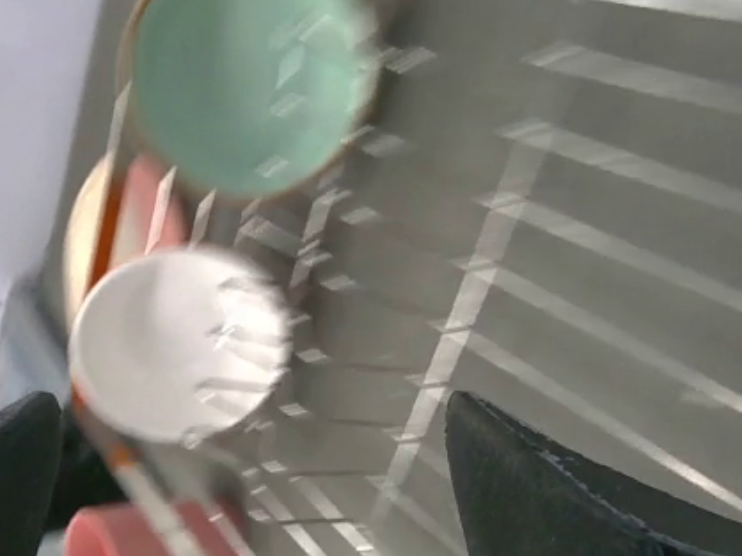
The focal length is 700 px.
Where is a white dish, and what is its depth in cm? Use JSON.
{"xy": [181, 333], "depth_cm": 40.2}
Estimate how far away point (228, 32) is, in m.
0.332
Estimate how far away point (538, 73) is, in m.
0.302
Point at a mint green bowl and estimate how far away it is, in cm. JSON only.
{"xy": [247, 47], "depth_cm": 33.9}
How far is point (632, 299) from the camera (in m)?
0.276
